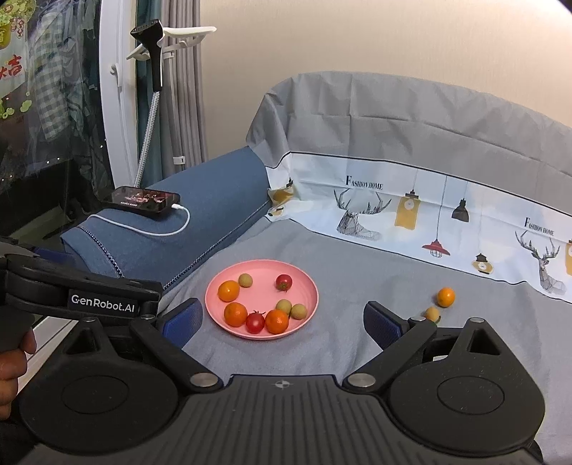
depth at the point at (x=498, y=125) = 0.53 metres
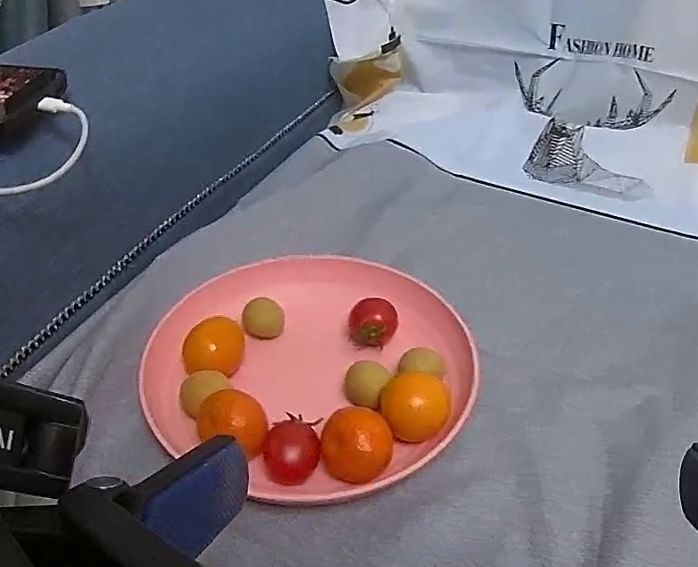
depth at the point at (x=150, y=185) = 0.45 metres
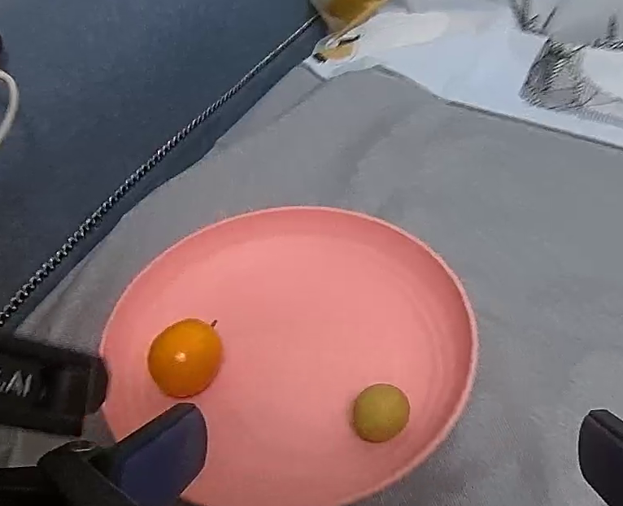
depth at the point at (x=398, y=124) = 0.46 metres
